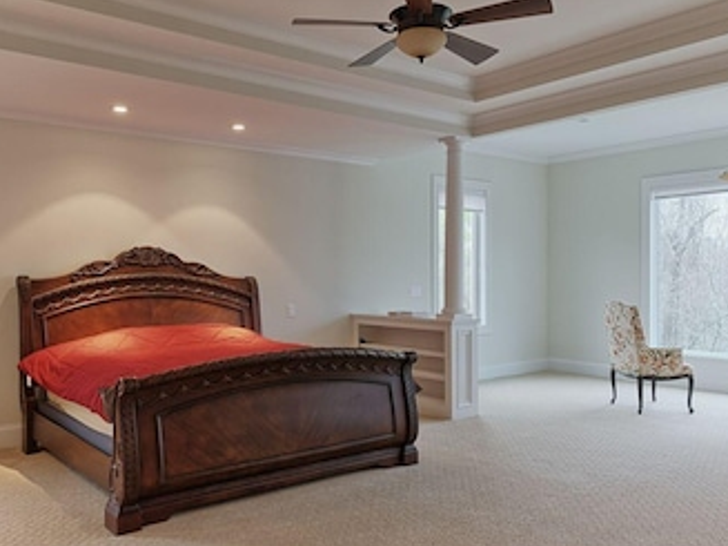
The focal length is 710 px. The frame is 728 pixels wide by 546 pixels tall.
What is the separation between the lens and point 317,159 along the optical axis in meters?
6.89

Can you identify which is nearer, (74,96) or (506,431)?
(74,96)

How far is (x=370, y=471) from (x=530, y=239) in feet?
16.4

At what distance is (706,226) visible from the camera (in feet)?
24.9

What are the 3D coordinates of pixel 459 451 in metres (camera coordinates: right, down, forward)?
(0.68, 1.27, 5.04)

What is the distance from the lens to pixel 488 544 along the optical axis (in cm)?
328

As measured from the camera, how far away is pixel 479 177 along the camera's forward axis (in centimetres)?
816

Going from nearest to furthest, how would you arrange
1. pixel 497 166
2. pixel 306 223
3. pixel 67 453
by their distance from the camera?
pixel 67 453
pixel 306 223
pixel 497 166

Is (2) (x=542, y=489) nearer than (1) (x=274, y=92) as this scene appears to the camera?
Yes

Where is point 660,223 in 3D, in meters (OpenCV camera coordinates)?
(3.33, -0.55, 7.97)

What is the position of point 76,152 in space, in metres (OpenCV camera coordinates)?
(-2.22, -0.93, 5.53)

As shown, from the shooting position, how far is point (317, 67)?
477 cm

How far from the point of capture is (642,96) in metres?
4.98

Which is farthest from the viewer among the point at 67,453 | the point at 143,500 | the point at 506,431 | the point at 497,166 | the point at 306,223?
the point at 497,166

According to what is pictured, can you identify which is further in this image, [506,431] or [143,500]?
[506,431]

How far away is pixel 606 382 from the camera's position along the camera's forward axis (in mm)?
8013

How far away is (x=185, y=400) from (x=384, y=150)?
3630 millimetres

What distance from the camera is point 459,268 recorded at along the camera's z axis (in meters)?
6.34

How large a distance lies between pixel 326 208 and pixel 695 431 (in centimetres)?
378

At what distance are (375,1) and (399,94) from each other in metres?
1.41

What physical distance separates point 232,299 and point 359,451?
7.26 ft

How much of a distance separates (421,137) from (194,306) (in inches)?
94.5

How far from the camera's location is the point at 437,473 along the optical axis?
448 centimetres
